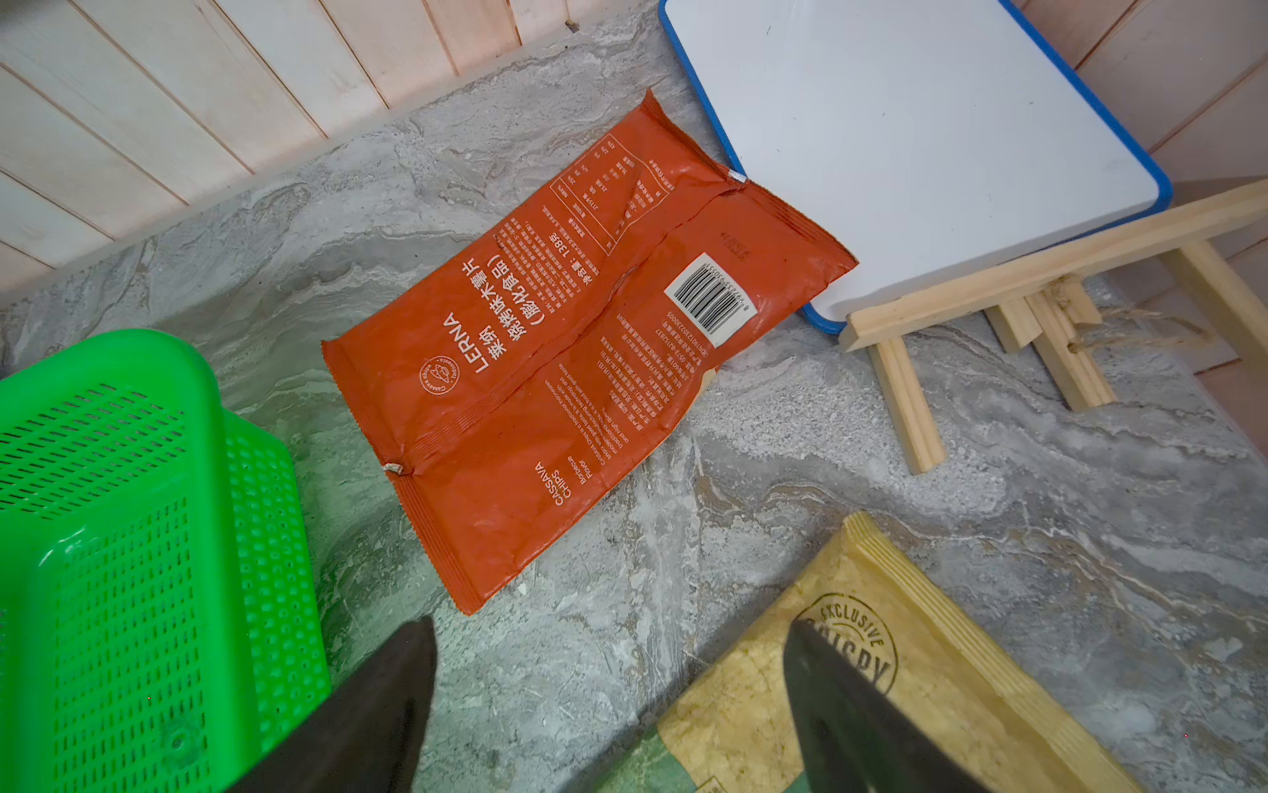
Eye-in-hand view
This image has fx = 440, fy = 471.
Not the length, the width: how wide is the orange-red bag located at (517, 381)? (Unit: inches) 7.3 in
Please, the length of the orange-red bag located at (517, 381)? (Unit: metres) 0.287 m
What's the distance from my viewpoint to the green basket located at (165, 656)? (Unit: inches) 10.5 in
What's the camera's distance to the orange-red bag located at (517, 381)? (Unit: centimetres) 29.1 cm
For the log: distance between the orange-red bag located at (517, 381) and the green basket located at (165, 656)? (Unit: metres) 0.259 m
